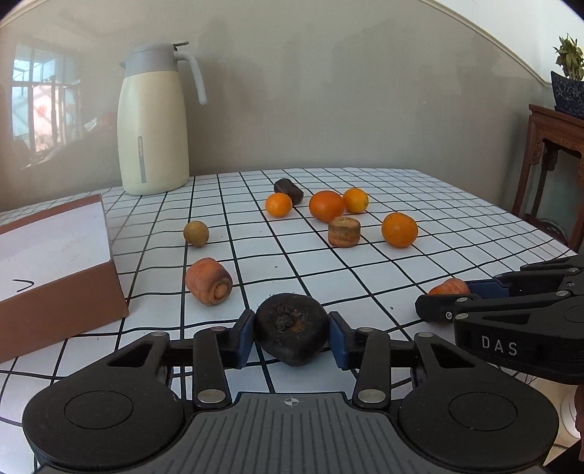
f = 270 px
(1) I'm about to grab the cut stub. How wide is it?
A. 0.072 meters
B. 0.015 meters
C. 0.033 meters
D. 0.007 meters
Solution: C
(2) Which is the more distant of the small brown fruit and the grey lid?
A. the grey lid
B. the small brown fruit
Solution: A
